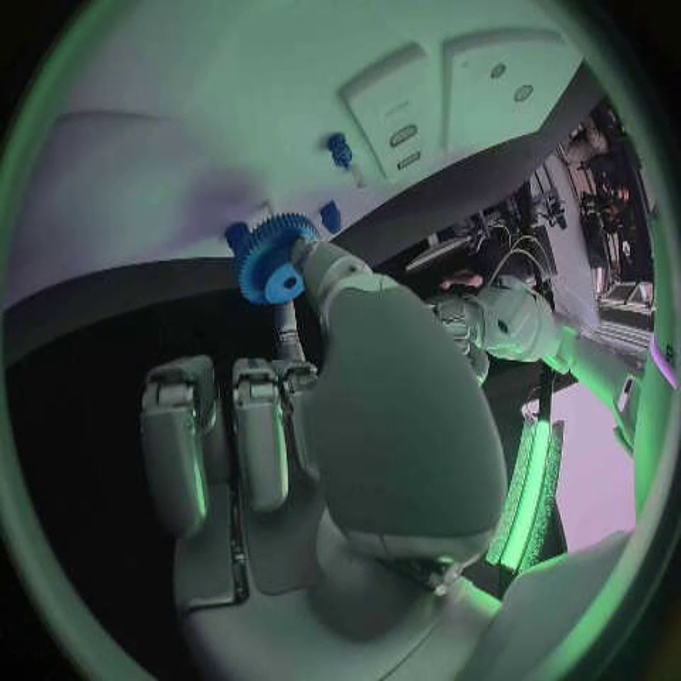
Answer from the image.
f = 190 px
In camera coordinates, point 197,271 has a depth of 18cm.
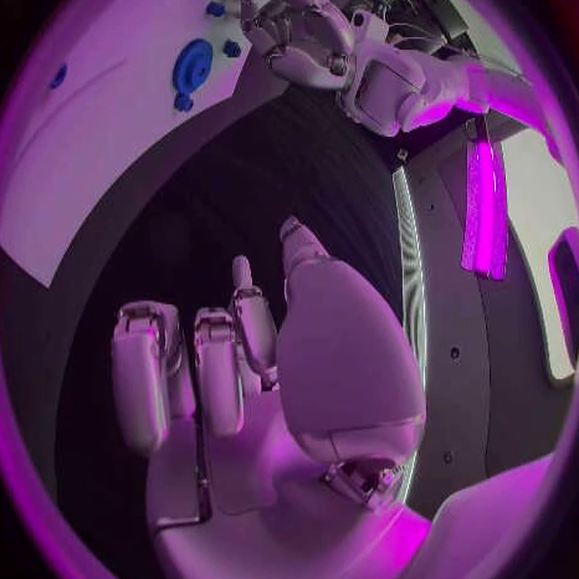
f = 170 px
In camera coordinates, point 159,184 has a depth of 23cm.
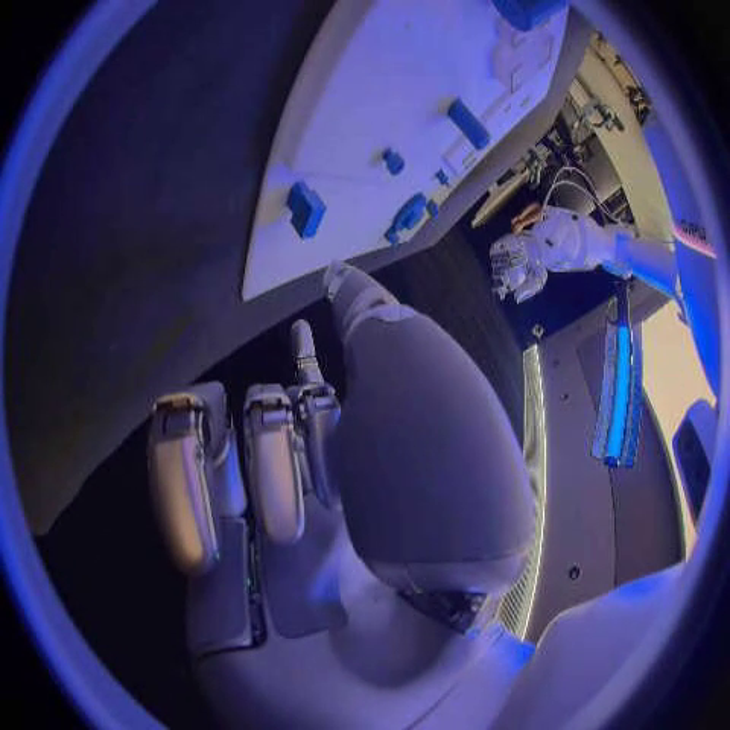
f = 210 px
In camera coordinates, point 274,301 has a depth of 24cm.
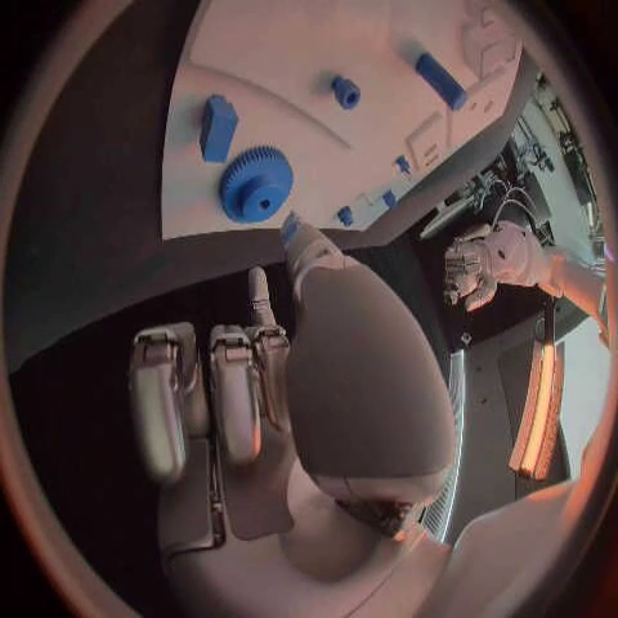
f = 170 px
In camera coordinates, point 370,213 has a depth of 31cm.
